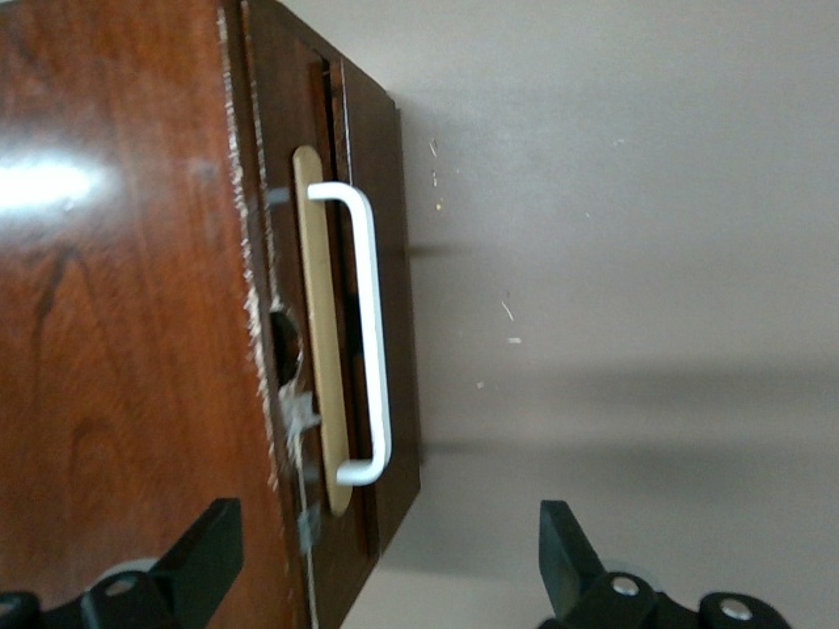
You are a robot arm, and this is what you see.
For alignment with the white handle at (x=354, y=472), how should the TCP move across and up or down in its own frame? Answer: Left: 2.8 cm and down: 3.1 cm.
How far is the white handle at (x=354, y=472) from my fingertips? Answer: 11.9 cm.
